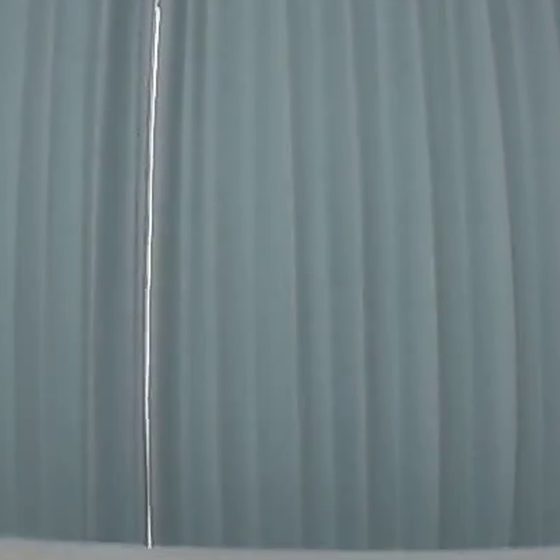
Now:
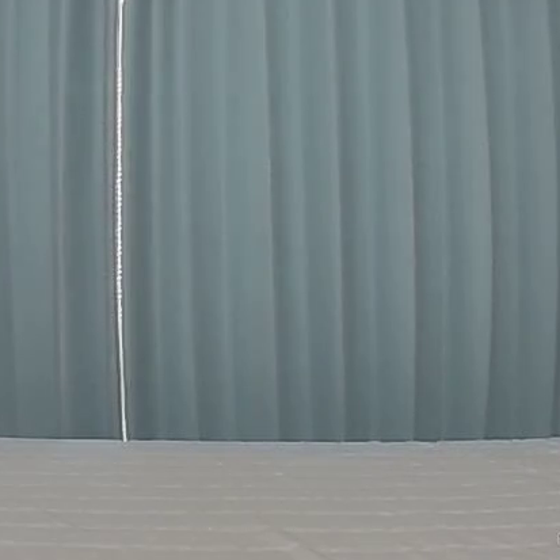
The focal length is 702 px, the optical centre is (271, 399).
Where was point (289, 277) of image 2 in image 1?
[314, 383]
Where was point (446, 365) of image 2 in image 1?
[472, 472]
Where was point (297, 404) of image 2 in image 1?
[321, 510]
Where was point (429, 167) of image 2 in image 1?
[452, 274]
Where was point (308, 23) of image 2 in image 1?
[333, 134]
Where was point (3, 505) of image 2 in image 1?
out of view
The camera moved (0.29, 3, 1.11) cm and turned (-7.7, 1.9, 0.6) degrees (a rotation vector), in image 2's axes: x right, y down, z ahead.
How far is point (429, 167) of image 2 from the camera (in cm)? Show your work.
In image 1: (452, 274)
Lens distortion: too large to triangulate
Depth by eye ≈ 179.4 cm
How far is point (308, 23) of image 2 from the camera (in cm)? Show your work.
In image 1: (333, 134)
Lens distortion: too large to triangulate
Depth by eye ≈ 173.4 cm
